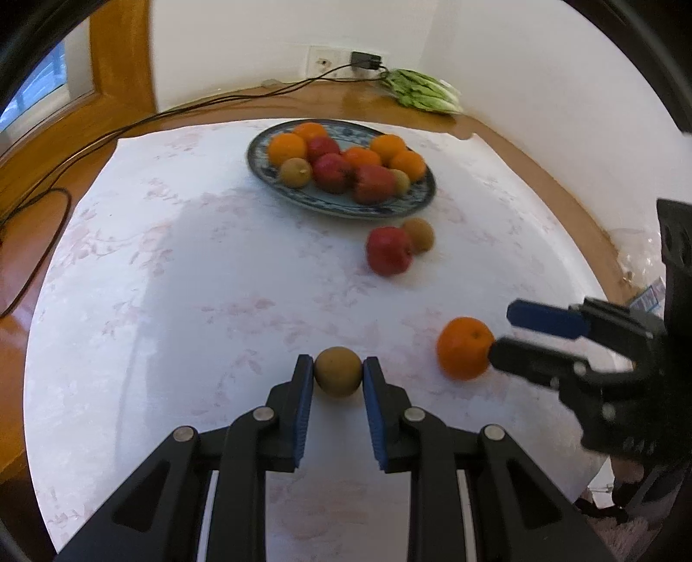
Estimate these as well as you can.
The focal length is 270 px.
The range from the camera to the brown kiwi near (337, 371) is 11.3 centimeters.
The distance between the lens and the orange near (464, 348) is 12.4 centimeters.
In this image, the depth of the red apple near (388, 251) is roughly 15.8 centimeters.
Measured from the camera, the closer of the spot at pixel (480, 402) and the spot at pixel (127, 388) is the spot at pixel (127, 388).
The camera is separated from the counter near (182, 311) by 13.7 centimeters.
The spot at pixel (296, 340) sits 14.3 centimeters from the camera.
From the camera's viewpoint, the farther of the spot at pixel (547, 298) and the spot at pixel (355, 419) is the spot at pixel (547, 298).
The estimated depth of the spot at pixel (306, 508) from the camera is 9.7 centimeters.
